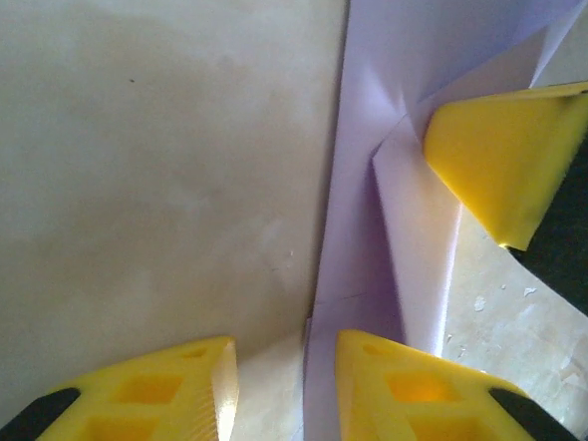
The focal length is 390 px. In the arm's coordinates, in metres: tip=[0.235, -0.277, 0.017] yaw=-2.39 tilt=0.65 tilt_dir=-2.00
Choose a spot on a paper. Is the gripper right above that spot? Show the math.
Paper: at (428, 22)
Going straight down, the gripper lands at: (274, 340)
Gap right in the image: about 0.046 m
Gap up in the image: about 0.079 m
Image right, in the arm's axes = (cos(yaw), sin(yaw)) = (cos(-2.39), sin(-2.39)) = (-0.731, -0.683)
Image up, in the arm's axes = (-sin(yaw), cos(yaw)) = (0.683, -0.731)
Move = gap right * image right + gap up * image up = 0.046 * (-0.731, -0.683) + 0.079 * (0.683, -0.731) = (0.020, -0.089) m
Goal = tip + move = (0.235, -0.277) + (0.020, -0.089) = (0.255, -0.366) m
Length of the move = sqrt(0.020^2 + (-0.089)^2) = 0.091 m
Lined up (within 0.02 m)? 0.091 >= 0.02, so no
